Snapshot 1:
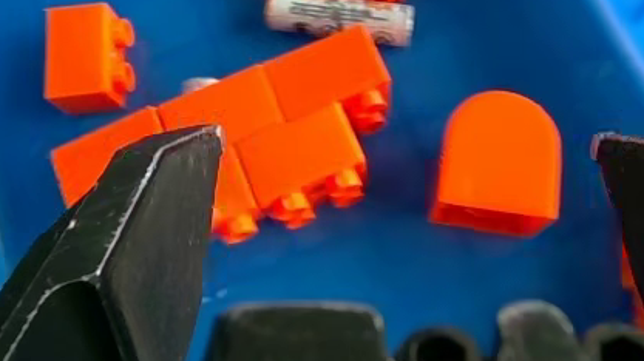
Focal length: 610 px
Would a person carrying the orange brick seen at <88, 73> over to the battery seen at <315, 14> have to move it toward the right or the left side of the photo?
right
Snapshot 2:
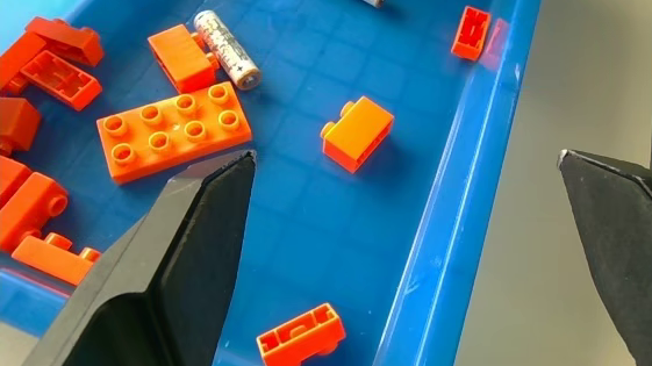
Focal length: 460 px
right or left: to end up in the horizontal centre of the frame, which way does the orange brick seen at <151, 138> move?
right
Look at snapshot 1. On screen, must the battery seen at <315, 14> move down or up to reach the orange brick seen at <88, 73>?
down
